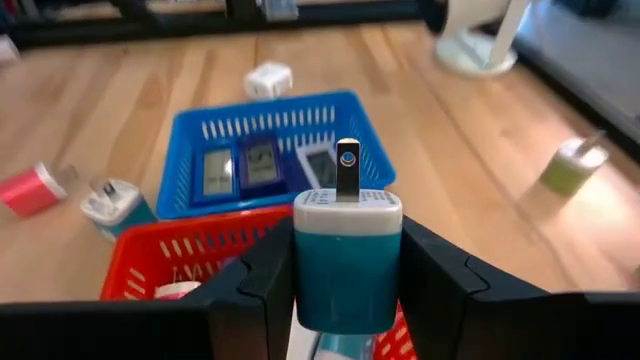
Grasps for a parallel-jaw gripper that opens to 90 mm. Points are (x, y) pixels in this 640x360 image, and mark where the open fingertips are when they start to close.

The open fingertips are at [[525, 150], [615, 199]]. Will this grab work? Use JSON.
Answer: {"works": true}

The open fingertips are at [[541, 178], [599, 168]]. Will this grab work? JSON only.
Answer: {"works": true}

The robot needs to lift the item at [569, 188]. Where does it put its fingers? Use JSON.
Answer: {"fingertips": [[536, 157], [601, 189]]}

